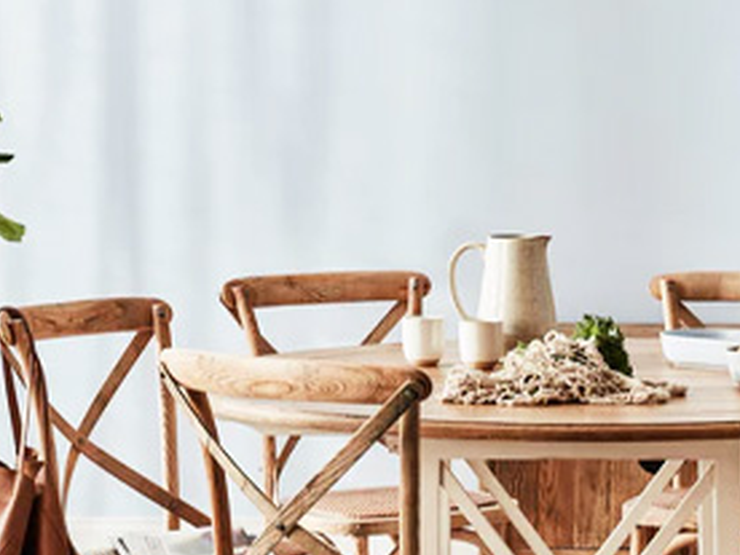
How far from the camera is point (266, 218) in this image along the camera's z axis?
5239mm

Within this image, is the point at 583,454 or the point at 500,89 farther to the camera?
the point at 500,89

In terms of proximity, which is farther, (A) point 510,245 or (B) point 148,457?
(B) point 148,457

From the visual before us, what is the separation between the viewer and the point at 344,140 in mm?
5203

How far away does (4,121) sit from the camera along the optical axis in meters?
5.30

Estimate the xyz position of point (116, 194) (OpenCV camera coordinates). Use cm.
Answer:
(-61, -20, 527)

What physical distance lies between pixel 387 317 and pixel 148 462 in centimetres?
128

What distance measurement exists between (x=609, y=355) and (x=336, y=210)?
2.14m

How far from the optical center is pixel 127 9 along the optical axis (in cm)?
525

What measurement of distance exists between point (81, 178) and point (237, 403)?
235 centimetres

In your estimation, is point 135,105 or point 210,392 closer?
point 210,392

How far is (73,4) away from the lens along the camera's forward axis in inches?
207

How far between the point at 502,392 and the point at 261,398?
419mm

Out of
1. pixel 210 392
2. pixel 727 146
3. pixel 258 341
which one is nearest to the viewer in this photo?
pixel 210 392

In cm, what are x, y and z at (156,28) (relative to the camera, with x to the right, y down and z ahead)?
(-51, -60, 524)

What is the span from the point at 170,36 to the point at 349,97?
46cm

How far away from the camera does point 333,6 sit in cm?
518

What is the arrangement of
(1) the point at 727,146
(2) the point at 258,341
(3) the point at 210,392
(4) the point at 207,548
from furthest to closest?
(1) the point at 727,146
(2) the point at 258,341
(4) the point at 207,548
(3) the point at 210,392

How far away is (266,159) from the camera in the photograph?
5.23 m

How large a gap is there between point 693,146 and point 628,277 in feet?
1.16

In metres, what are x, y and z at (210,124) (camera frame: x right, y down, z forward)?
(-0.38, -0.37, 5.24)

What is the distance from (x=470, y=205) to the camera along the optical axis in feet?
17.0

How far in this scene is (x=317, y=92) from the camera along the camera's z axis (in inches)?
205
